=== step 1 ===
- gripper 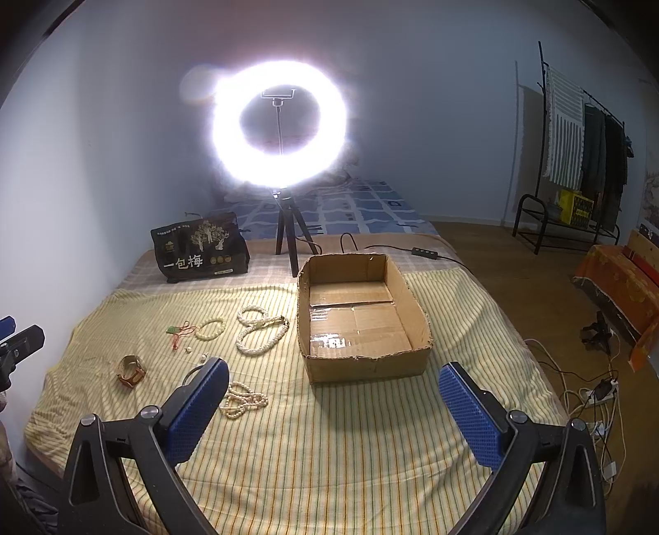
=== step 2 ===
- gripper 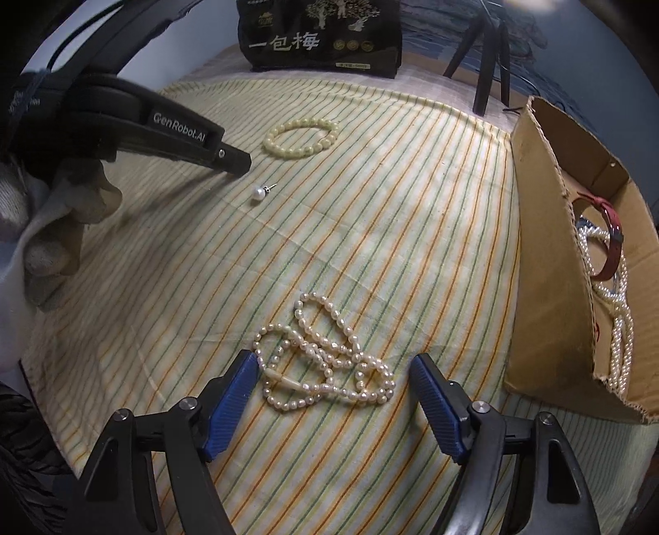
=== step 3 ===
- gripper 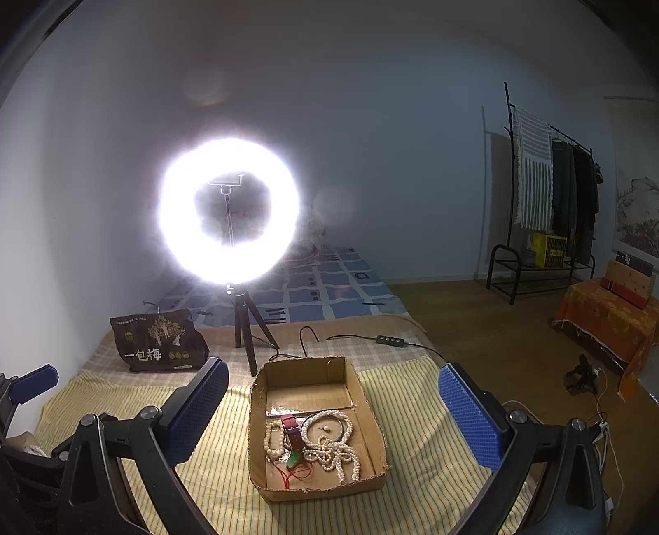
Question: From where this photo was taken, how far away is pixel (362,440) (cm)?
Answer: 34.2 centimetres.

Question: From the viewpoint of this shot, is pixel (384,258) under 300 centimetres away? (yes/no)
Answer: Yes.

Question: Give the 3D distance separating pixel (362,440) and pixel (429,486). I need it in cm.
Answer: 13.2 centimetres.

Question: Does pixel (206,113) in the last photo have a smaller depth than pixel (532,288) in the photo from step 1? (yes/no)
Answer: No.

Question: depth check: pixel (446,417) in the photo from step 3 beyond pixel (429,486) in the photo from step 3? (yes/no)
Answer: Yes.

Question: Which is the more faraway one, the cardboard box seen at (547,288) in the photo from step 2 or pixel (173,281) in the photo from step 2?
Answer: Pixel (173,281) in the photo from step 2.

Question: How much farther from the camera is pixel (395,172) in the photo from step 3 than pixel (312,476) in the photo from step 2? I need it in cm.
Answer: 156.3 centimetres.

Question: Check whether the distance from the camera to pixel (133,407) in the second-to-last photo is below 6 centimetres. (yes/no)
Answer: No.

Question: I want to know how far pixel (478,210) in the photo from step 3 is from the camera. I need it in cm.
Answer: 180.1 centimetres.

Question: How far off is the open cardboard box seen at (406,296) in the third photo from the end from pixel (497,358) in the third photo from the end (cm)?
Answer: 18.9 centimetres.

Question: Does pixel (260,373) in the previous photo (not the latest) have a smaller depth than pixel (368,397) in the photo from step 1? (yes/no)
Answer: Yes.

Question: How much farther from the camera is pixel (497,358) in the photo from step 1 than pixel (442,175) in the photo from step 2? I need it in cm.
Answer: 17.3 centimetres.

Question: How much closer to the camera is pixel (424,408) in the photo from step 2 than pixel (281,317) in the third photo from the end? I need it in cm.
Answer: 34.5 centimetres.

